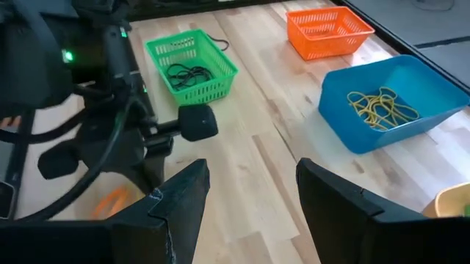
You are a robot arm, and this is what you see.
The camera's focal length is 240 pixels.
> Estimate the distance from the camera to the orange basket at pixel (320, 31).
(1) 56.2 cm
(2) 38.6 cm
1
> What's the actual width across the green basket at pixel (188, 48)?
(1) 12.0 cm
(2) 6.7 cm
1
